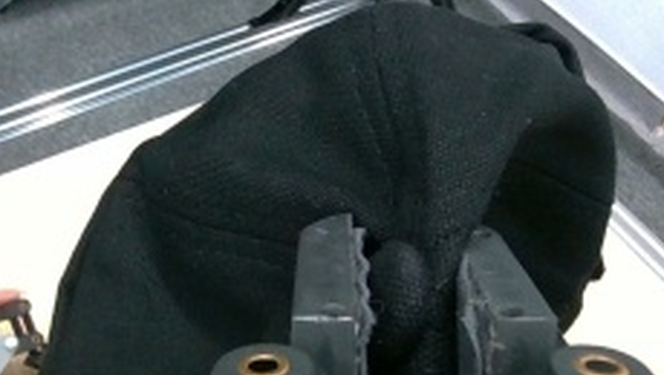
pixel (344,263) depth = 3.5 inches
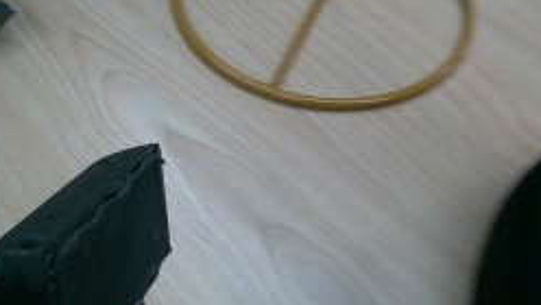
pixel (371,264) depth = 6.7 inches
